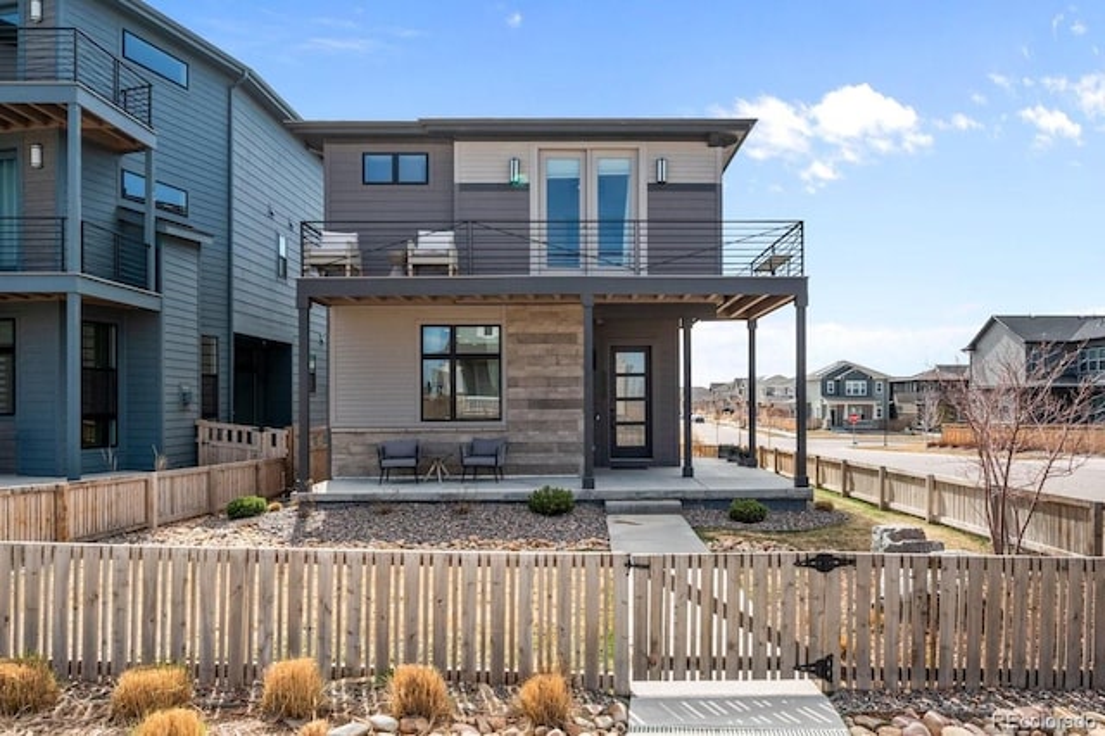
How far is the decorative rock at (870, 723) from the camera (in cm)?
434.4
